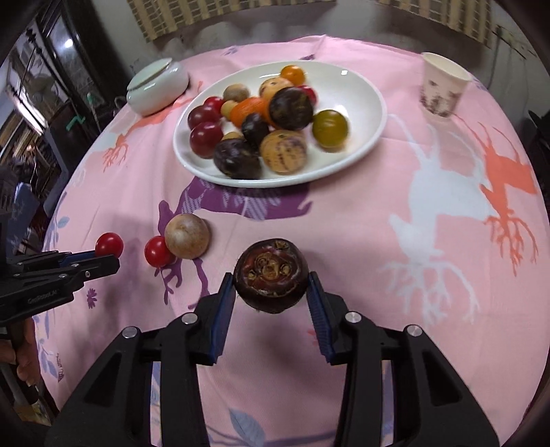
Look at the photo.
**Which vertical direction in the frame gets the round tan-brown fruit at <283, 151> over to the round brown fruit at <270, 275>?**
Down.

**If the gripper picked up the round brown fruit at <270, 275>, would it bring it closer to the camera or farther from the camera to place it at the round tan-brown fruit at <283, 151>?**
Farther.

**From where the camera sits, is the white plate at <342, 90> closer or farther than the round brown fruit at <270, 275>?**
Farther.

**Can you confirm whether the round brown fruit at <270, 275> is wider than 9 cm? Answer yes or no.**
No.

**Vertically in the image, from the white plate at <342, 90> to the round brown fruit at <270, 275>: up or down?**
Down.

